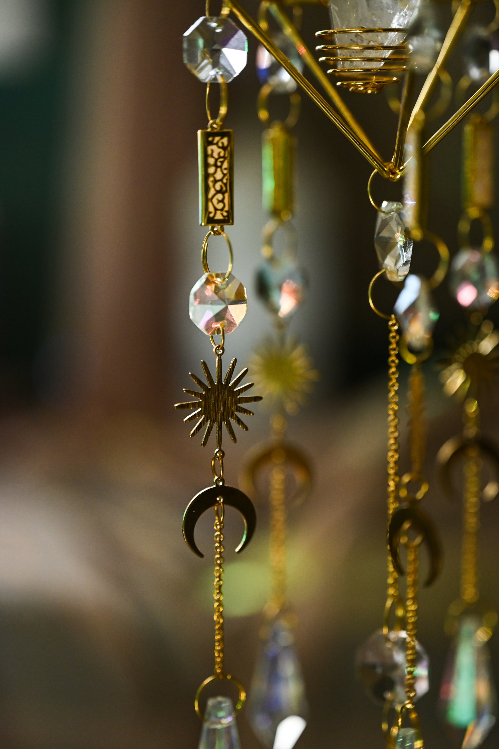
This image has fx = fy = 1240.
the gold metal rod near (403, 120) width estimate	2 mm
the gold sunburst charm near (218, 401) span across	21 mm
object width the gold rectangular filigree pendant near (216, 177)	8 mm
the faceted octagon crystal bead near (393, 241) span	19 mm
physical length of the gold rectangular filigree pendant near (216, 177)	22 mm
